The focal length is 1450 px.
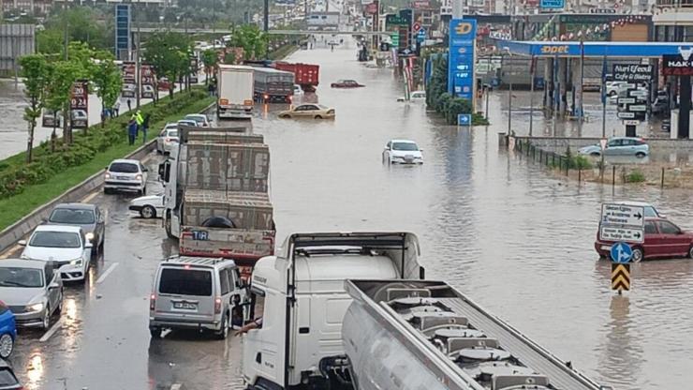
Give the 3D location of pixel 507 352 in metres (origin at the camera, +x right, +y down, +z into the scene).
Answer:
(1.42, 1.39, 12.81)

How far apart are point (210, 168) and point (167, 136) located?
79.6ft

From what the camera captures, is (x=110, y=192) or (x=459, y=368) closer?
(x=459, y=368)

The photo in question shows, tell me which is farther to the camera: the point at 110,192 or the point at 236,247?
the point at 110,192

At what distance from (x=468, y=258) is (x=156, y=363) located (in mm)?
12952

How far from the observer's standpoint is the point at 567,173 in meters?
53.8

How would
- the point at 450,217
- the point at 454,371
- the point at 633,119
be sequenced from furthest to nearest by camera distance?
the point at 633,119 > the point at 450,217 > the point at 454,371

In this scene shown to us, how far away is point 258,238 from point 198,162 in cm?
611

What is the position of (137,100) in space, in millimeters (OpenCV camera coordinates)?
(-11179, -5027, 77250)

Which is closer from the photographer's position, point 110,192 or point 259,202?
point 259,202

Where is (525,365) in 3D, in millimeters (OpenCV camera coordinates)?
(1543, 1463, 12445)

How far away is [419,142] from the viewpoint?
6781 centimetres

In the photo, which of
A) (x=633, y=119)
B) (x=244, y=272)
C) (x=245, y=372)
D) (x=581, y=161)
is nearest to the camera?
(x=245, y=372)

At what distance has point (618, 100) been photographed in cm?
7150

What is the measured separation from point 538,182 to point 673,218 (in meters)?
10.2

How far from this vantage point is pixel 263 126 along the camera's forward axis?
76250 millimetres

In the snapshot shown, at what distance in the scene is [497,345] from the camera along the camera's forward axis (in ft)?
42.9

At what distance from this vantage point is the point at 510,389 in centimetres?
1148

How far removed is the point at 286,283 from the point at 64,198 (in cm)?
2588

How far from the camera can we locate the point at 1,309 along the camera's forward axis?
21953 mm

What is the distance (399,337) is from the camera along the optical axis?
13.4 meters

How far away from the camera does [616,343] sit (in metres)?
25.1

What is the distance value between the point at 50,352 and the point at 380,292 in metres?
9.27
